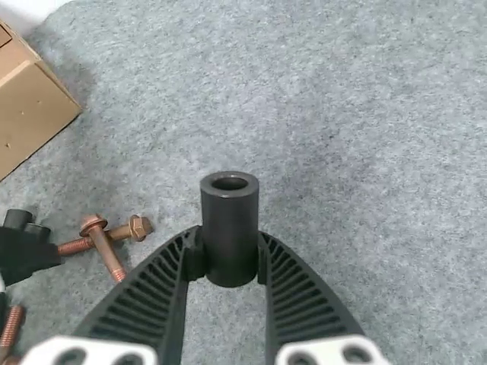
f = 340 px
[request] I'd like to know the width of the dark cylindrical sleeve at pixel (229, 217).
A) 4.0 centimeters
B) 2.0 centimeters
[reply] B
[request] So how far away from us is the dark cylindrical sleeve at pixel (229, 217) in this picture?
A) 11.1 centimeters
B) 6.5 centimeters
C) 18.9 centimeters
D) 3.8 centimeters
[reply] A
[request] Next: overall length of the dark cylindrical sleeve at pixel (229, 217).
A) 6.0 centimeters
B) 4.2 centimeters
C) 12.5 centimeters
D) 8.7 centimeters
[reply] B
